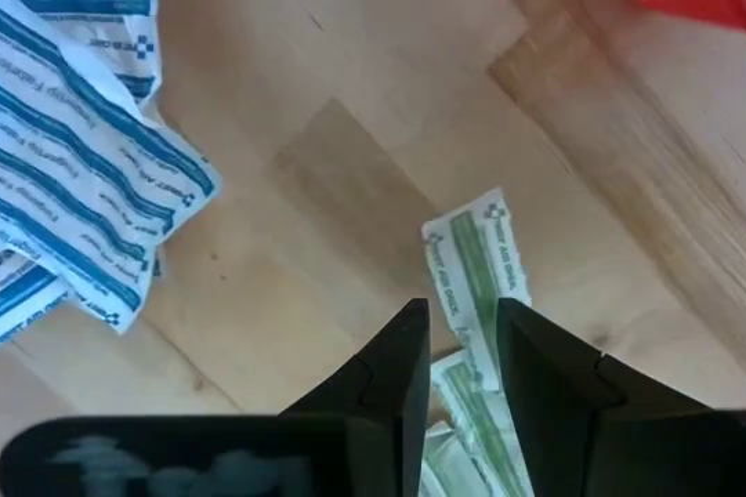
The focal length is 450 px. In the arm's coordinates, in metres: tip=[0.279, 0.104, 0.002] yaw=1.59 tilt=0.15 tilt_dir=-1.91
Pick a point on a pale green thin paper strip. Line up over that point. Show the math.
Pale green thin paper strip: at (477, 269)
Spot straight below the gripper: (475, 305)
Error right in the picture ≈ -0.001 m
Error up in the picture ≈ 0.010 m
Picture right, in the arm's axes = (cos(yaw), sin(yaw)) = (cos(1.59), sin(1.59)) = (-0.019, 1.000)
Picture up, in the arm's axes = (-sin(yaw), cos(yaw)) = (-1.000, -0.019)
Move = error right * picture right + error up * picture up = -0.001 * (-0.019, 1.000) + 0.010 * (-1.000, -0.019) = (-0.010, -0.001) m
Target = tip + move = (0.279, 0.104) + (-0.010, -0.001) = (0.269, 0.103) m
Length of the move = sqrt((-0.010)^2 + (-0.001)^2) = 0.010 m
Lined up already (within 0.02 m)? 0.010 < 0.02, so yes
